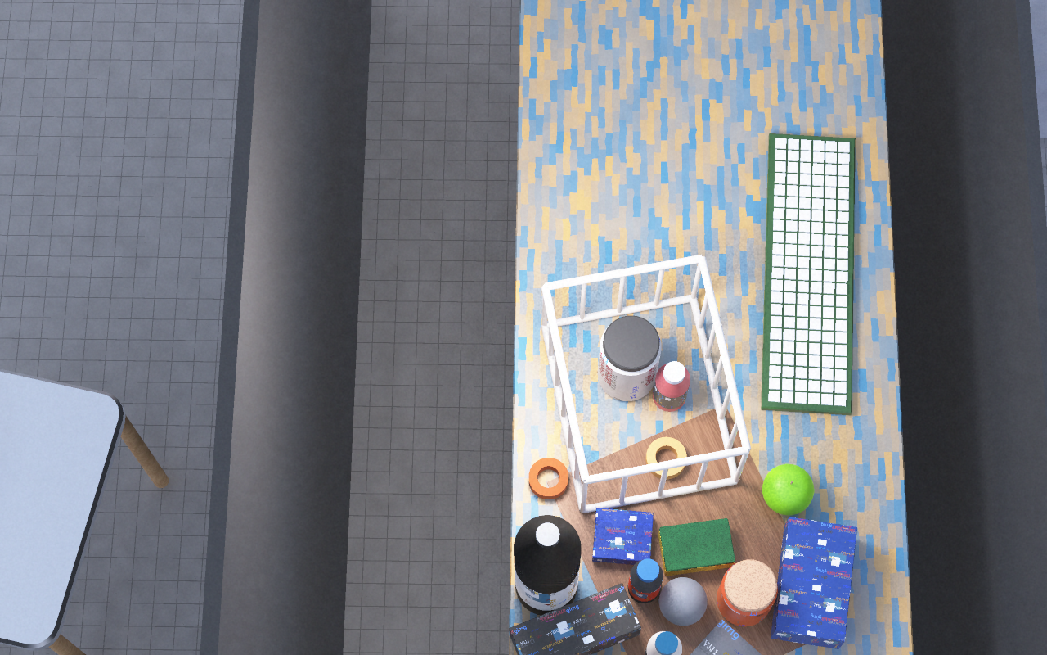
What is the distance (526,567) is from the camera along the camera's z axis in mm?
2571

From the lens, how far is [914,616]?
11.580ft

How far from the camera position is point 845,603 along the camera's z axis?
8.976 ft

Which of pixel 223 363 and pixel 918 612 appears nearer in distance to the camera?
pixel 223 363

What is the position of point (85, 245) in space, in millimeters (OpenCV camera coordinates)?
(-858, -161, 3913)

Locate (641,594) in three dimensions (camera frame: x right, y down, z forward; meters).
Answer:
(0.162, 0.365, 2.740)

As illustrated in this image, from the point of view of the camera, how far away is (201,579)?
145.49 inches

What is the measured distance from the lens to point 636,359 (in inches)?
108.66

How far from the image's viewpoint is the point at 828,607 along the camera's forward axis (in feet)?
8.971

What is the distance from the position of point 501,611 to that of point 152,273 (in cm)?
95.4

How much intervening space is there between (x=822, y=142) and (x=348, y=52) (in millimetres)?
998

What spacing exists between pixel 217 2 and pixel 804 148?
1556mm

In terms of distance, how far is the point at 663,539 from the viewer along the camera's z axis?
2.793 metres

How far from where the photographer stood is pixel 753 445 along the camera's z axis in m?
2.873

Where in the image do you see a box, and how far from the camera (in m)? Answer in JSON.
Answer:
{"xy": [814, 583], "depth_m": 2.745}

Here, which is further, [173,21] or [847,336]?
[173,21]

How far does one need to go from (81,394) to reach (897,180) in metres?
1.547

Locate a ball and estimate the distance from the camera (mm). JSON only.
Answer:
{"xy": [683, 601], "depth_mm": 2732}

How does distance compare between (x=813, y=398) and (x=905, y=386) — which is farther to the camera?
(x=905, y=386)
